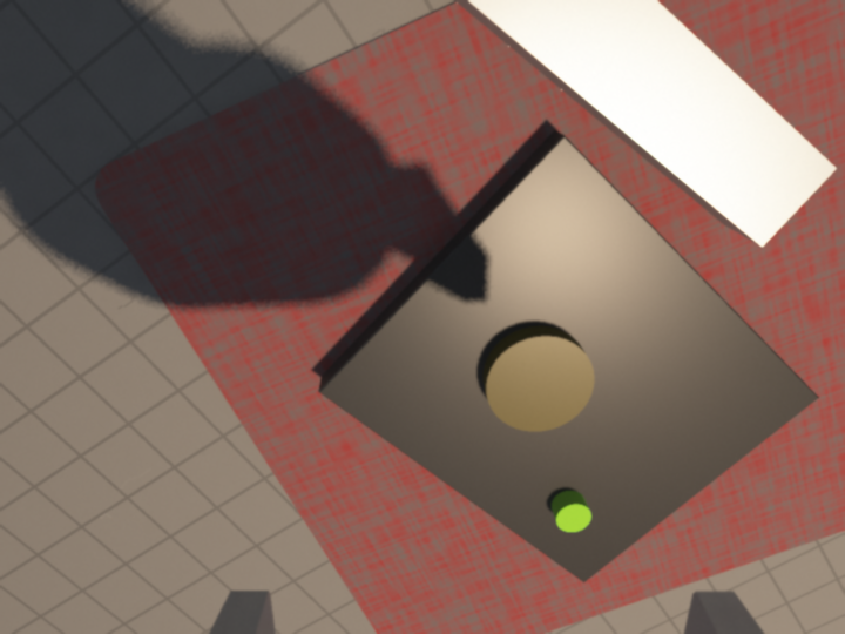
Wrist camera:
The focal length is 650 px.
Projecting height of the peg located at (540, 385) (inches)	0.3
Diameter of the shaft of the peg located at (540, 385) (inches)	1.4
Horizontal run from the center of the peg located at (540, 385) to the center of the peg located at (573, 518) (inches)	2.2
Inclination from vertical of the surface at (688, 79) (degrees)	90
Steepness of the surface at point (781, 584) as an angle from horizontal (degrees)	0
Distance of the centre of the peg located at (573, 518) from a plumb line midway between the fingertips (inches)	3.0
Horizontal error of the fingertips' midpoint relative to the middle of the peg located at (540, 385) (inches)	1.3
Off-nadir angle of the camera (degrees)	24
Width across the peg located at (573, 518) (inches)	0.5
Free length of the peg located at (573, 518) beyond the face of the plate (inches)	0.3
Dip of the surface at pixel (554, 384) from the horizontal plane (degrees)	0
